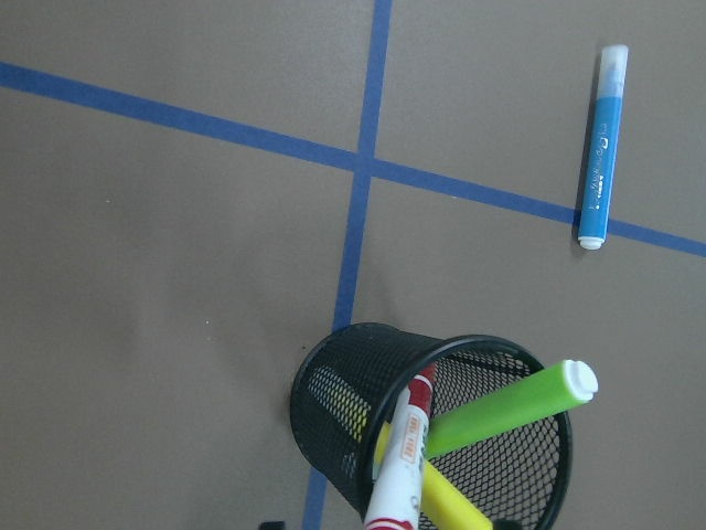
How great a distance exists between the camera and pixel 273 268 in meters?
0.252

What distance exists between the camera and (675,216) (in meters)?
0.363

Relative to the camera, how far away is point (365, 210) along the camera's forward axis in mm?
272

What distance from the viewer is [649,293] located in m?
0.352

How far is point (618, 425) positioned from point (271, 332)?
0.803 feet

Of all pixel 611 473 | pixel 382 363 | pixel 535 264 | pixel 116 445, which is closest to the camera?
pixel 382 363

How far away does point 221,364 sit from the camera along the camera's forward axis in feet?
0.795

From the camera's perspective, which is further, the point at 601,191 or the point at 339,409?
the point at 601,191

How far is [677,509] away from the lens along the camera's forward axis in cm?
36.2

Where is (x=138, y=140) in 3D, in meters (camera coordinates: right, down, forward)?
(-0.096, -0.057, 0.229)

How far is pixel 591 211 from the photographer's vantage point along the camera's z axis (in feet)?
1.049

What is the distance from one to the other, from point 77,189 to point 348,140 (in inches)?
5.10

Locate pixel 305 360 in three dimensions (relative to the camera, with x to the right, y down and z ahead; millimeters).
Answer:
(-24, 47, 256)

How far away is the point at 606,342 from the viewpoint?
33.6 cm

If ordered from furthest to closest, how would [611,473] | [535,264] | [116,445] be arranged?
[611,473] → [535,264] → [116,445]

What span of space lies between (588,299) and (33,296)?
309mm

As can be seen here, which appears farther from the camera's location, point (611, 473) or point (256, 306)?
point (611, 473)

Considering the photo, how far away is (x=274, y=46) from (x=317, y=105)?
0.035 metres

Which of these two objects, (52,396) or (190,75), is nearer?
(52,396)

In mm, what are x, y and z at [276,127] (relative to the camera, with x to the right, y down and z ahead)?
(-38, -69, 253)

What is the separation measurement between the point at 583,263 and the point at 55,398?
0.302 meters

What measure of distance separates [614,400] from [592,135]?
0.174 meters

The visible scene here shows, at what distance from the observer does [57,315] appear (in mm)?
217
